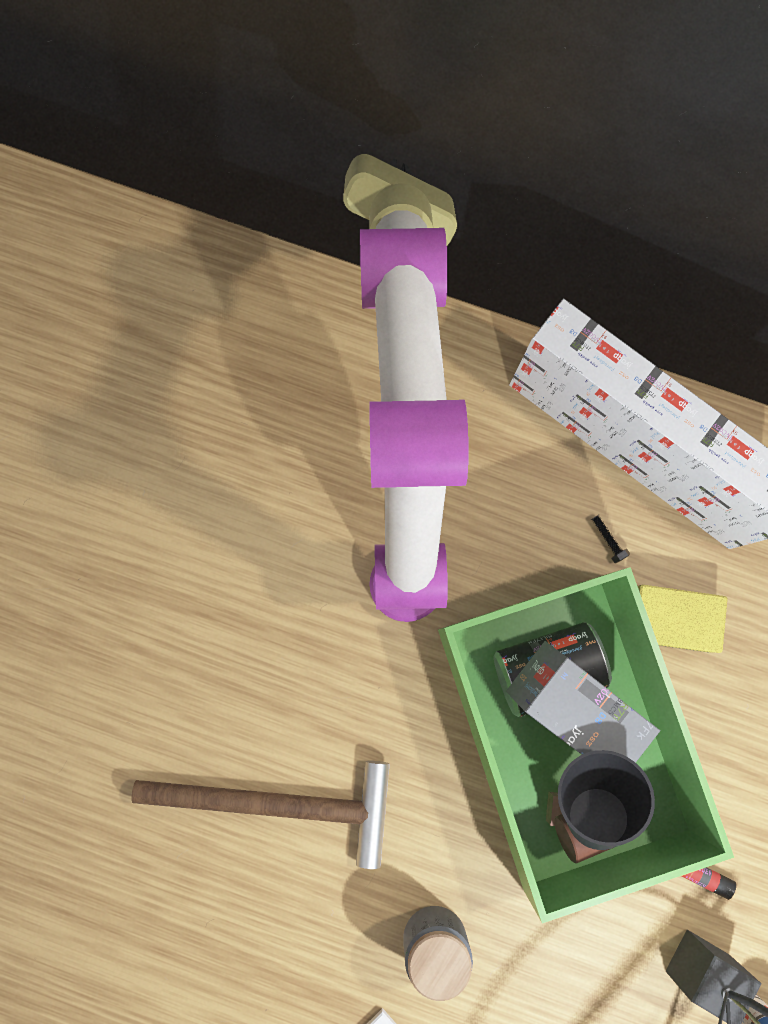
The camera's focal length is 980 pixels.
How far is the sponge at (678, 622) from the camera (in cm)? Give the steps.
Physical size ~ 6.3 cm
Opposite edges: (675, 647), (684, 590)
Size in pixels = sqrt((684 - 675)**2 + (647 - 590)**2) = 58 px
Depth = focal length * physical size / size in pixels = 980 * 6.3 / 58 = 106.4 cm
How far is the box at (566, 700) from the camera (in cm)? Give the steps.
Physical size ~ 14.3 cm
Opposite edges: (524, 667), (639, 757)
Size in pixels = sqrt((639 - 524)**2 + (757 - 667)**2) = 146 px
Depth = focal length * physical size / size in pixels = 980 * 14.3 / 146 = 96.0 cm
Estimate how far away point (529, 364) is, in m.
1.03
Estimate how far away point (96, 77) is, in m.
1.16
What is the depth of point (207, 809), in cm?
105.9
